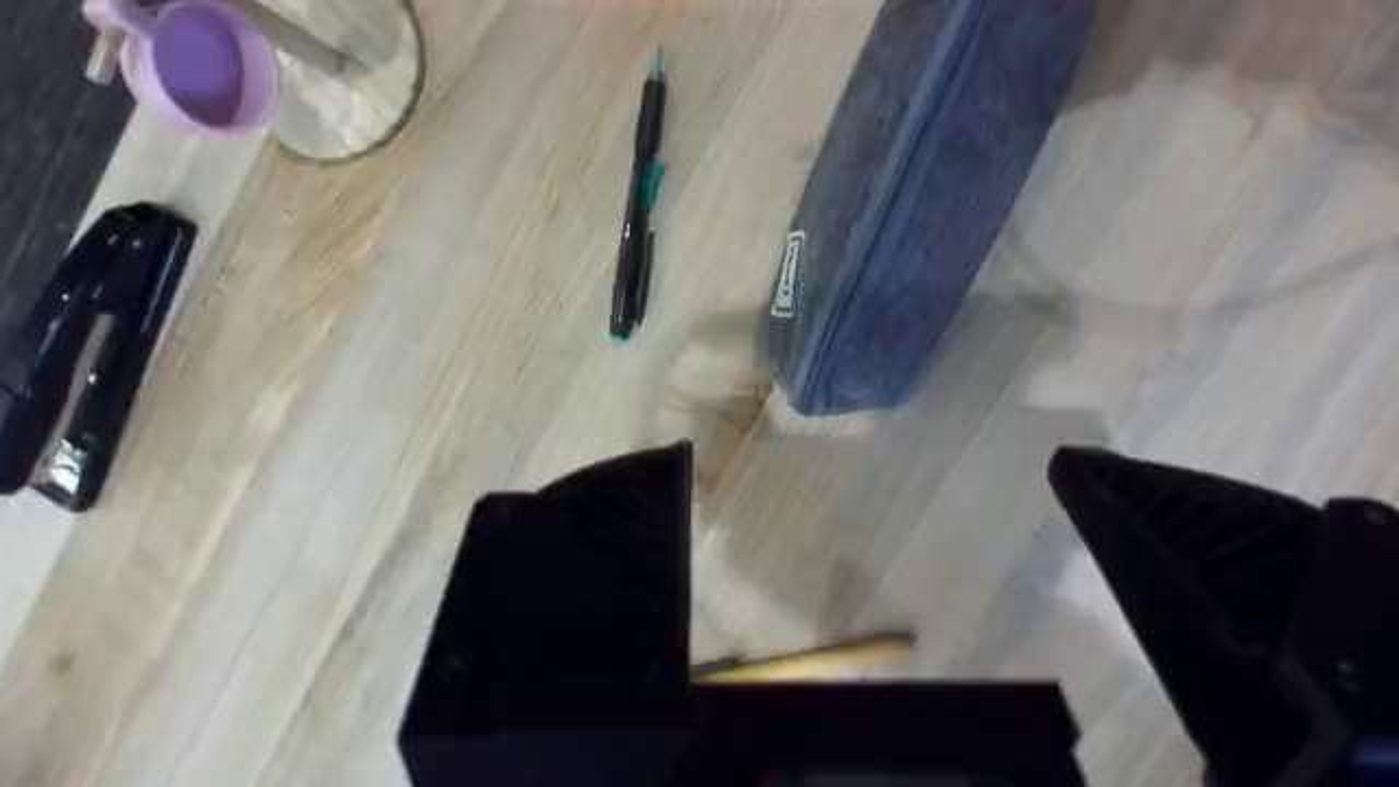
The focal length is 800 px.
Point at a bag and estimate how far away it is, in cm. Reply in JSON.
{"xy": [927, 197], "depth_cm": 29.5}
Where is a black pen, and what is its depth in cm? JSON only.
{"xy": [637, 202], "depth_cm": 39.8}
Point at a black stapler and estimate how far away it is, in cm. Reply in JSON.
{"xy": [88, 350], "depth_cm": 44.4}
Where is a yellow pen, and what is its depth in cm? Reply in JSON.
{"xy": [805, 654], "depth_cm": 38.8}
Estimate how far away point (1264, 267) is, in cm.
34.8
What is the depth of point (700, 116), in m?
0.398
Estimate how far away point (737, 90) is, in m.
0.394
